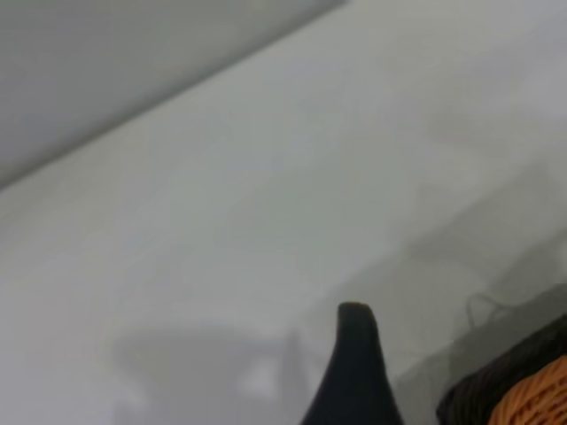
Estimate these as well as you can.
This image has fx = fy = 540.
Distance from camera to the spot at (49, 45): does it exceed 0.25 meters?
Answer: yes
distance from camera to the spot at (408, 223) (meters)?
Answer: 0.416 meters
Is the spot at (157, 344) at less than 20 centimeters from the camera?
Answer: no
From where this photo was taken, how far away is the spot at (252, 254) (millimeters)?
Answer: 410 millimeters
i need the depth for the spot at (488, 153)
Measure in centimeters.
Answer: 43.3 centimeters
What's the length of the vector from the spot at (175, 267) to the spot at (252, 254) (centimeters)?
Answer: 5.8 centimeters
